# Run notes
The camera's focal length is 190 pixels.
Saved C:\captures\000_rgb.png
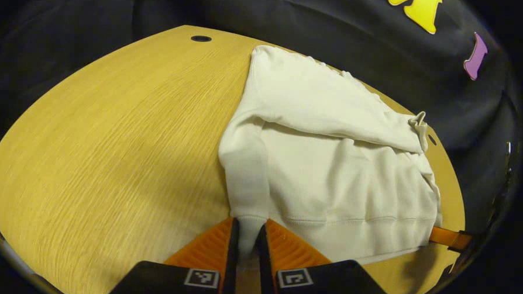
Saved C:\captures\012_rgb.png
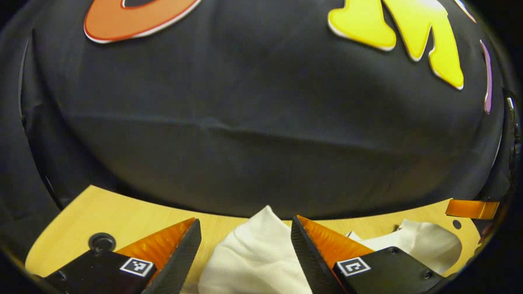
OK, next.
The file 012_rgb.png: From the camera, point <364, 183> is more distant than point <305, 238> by 17.6 cm.
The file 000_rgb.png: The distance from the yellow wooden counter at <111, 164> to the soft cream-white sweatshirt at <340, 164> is 23.0 cm.
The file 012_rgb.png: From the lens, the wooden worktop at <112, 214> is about 21.7 cm away.
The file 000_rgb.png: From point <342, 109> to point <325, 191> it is 16.8 cm.
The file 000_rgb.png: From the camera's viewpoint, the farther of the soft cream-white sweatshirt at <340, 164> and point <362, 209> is the soft cream-white sweatshirt at <340, 164>.
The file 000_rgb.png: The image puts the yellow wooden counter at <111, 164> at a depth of 12.7 cm.
